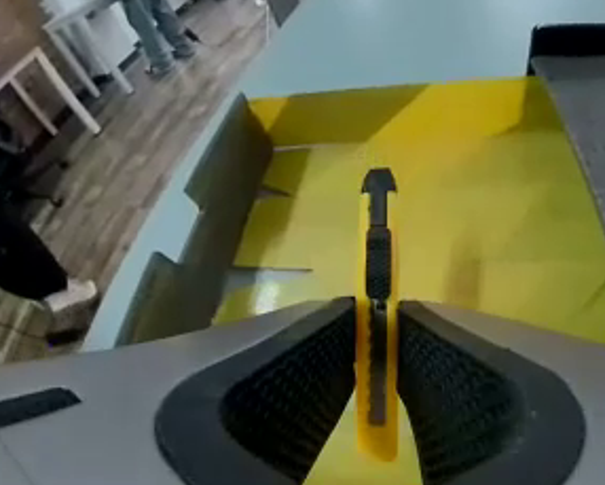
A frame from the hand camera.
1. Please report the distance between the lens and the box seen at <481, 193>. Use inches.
Estimated at 6.2 in.
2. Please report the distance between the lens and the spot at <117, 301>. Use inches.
Estimated at 8.6 in.
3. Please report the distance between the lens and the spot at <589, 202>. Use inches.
Estimated at 5.0 in.
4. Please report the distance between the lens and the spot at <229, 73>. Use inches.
Estimated at 78.0 in.
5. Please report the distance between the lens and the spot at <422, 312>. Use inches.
Estimated at 4.0 in.
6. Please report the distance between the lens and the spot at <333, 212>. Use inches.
Estimated at 7.6 in.
